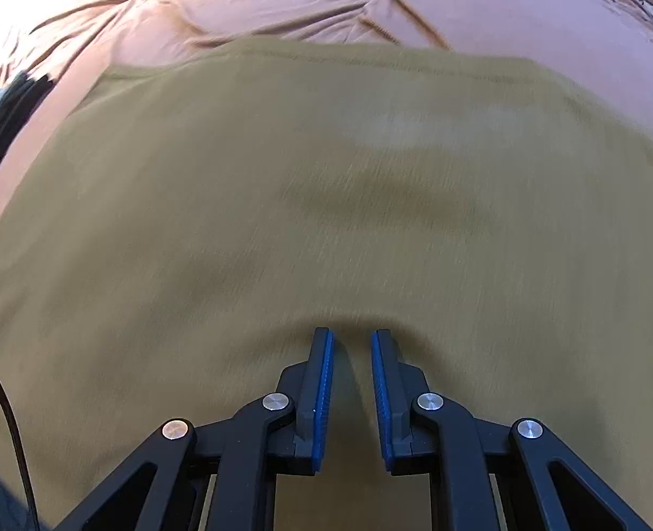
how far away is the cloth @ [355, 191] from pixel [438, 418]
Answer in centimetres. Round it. It's about 11 cm.
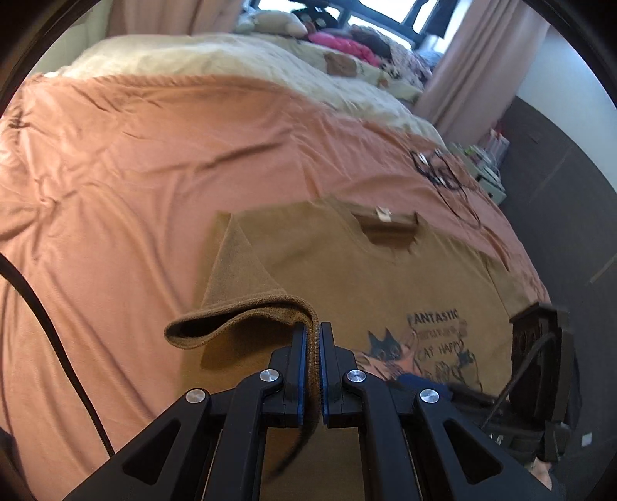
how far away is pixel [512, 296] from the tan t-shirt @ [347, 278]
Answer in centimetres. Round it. It's about 42 cm.
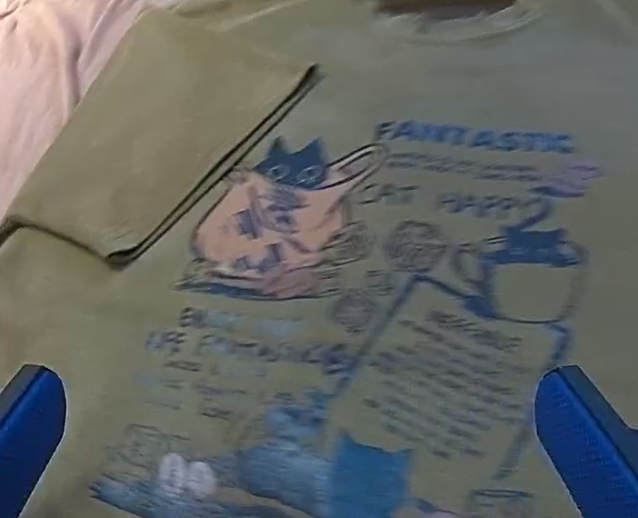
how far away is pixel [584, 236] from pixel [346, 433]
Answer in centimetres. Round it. It's about 16 cm.
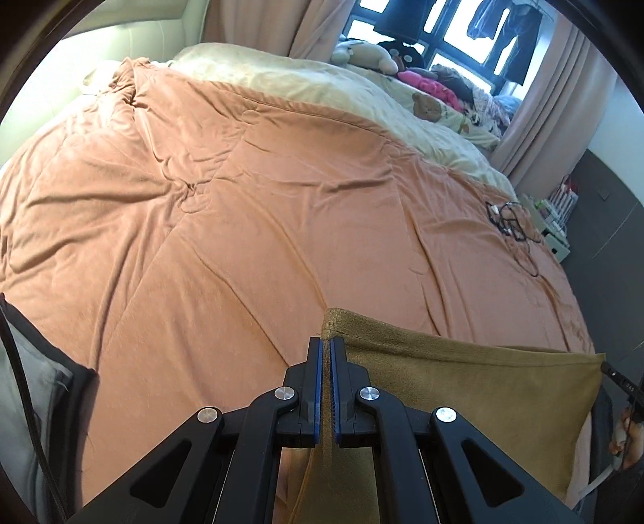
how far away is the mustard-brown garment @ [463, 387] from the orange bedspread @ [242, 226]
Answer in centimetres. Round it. It's about 34 cm.
